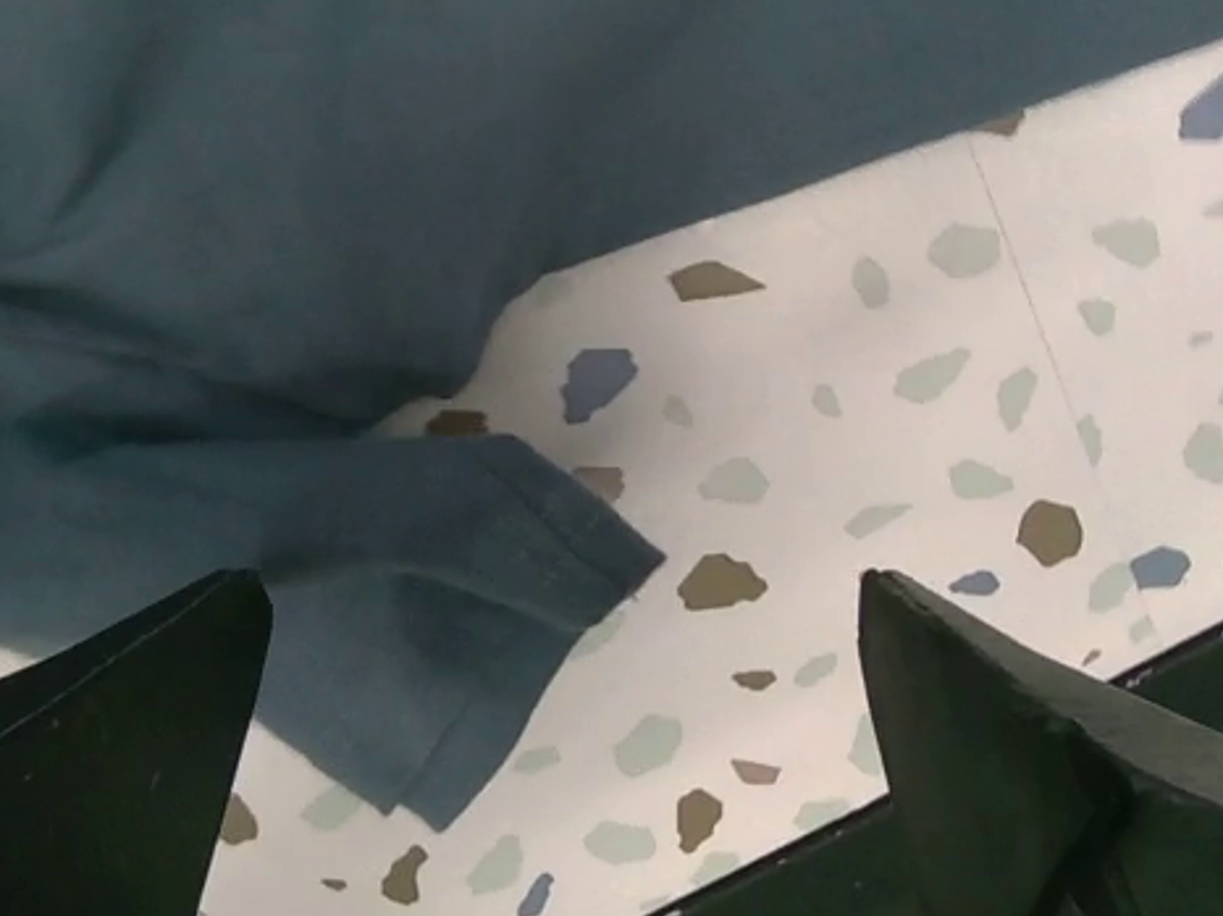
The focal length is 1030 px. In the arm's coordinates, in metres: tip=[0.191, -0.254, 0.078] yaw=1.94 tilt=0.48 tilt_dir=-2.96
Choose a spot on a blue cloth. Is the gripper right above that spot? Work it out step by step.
Blue cloth: at (187, 106)
Spot straight below the gripper: (543, 460)
Offset right in the picture ≈ -0.060 m
Offset up in the picture ≈ 0.063 m
Picture right, in the arm's axes = (cos(yaw), sin(yaw)) = (cos(1.94), sin(1.94)) = (-0.361, 0.933)
Picture up, in the arm's axes = (-sin(yaw), cos(yaw)) = (-0.933, -0.361)
Move = offset right × picture right + offset up × picture up = -0.060 × (-0.361, 0.933) + 0.063 × (-0.933, -0.361) = (-0.037, -0.079) m
New position = tip + move = (0.191, -0.254) + (-0.037, -0.079) = (0.154, -0.333) m
Length of the move = √((-0.037)² + (-0.079)²) = 0.087 m
Lined up (within 0.02 m)? 0.087 ≥ 0.02, so no
